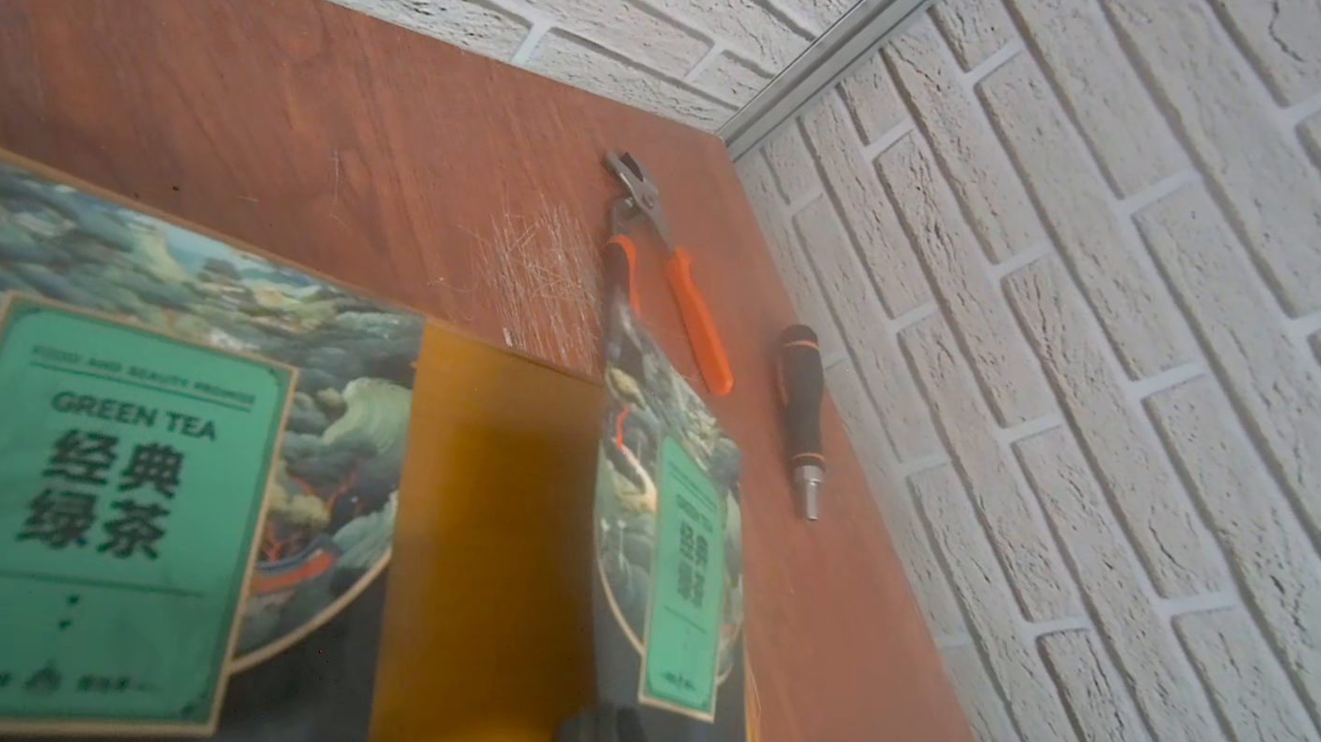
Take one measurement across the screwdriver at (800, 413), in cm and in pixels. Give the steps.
True size ≈ 14.5 cm
Edges: (800, 324), (802, 517)
Apparent size = √((802 - 800)² + (517 - 324)²) = 193 px
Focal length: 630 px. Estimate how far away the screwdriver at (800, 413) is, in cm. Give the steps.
Depth = focal length × true size / apparent size = 630 × 14.5 / 193 = 47.3 cm
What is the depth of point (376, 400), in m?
0.116
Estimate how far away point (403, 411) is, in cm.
11.9
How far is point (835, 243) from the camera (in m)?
0.626
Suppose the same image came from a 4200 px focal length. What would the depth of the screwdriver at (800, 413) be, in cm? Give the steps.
Depth = focal length × true size / apparent size = 4200 × 14.5 / 193 = 315.5 cm
